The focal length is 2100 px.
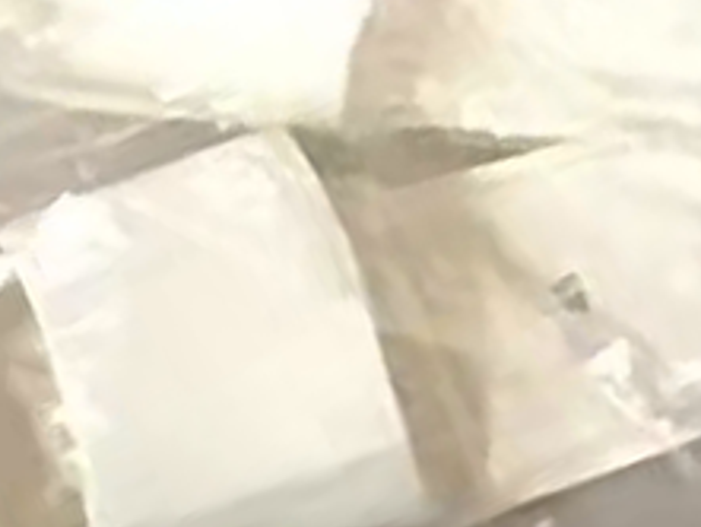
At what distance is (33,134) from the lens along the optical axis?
510 millimetres

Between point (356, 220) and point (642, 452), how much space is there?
8.4 cm

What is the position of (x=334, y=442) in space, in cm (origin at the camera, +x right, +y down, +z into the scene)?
(-0.4, 3.8, 45.1)

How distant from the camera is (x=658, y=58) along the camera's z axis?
1.732 feet

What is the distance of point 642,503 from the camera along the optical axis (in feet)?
1.59

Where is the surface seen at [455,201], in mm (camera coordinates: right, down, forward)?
(25, -15, 508)

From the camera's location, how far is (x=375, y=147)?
1.656ft

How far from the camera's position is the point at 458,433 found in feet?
1.60

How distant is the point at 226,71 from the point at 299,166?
3.5 centimetres

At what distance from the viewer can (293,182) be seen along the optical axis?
463 mm

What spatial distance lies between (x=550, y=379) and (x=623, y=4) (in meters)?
0.10

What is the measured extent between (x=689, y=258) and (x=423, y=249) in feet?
0.21

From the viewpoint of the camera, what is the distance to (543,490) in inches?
19.12

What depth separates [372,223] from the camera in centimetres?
50.4

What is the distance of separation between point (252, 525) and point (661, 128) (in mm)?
149

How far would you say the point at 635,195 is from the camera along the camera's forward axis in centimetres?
51.6

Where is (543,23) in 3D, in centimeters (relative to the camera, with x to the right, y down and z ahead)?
(4.7, -5.9, 52.2)
